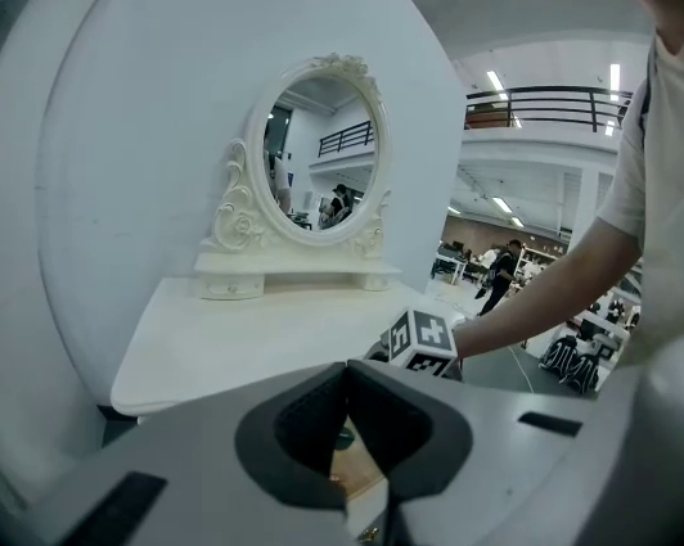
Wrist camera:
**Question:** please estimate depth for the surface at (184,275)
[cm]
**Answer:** about 52.2 cm

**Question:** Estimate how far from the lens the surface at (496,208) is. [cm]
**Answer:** about 388.6 cm

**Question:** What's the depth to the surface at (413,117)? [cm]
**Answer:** about 73.1 cm

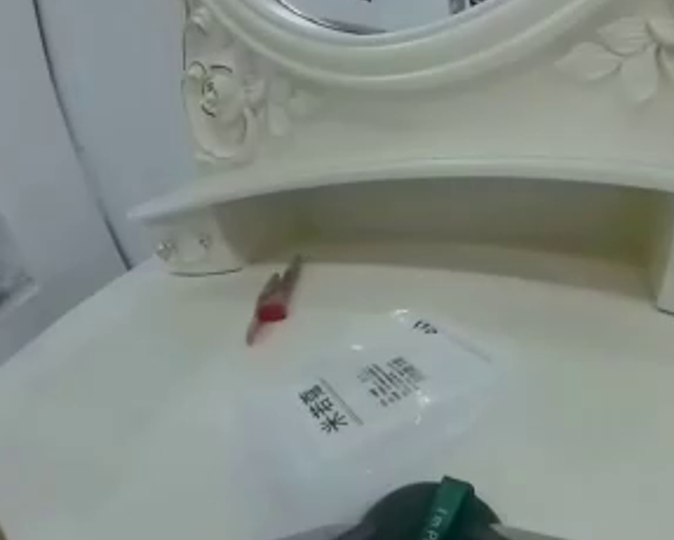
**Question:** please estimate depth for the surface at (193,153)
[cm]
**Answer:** about 52.5 cm

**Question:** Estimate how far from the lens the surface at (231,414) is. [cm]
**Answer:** about 18.9 cm

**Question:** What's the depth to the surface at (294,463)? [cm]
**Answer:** about 14.5 cm

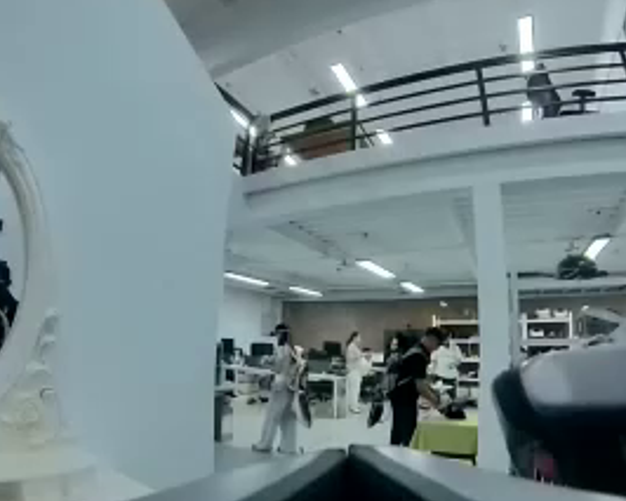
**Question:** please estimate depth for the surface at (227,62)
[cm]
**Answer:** about 324.8 cm

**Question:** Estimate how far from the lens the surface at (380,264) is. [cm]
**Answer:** about 446.4 cm

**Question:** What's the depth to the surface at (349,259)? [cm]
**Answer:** about 448.4 cm

